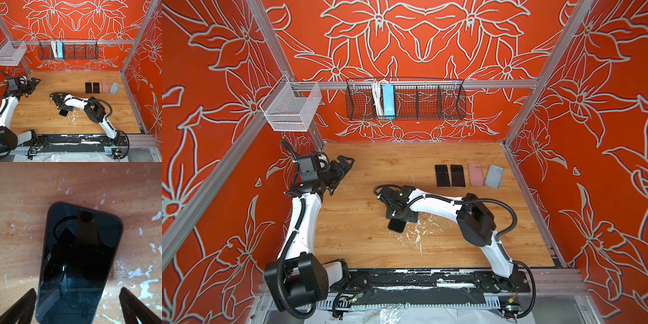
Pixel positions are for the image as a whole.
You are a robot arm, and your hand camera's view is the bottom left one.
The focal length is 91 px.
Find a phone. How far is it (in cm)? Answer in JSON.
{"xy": [82, 260], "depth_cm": 10.2}
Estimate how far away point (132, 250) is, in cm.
10.1
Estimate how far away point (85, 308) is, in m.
0.116
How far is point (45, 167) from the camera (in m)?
0.089
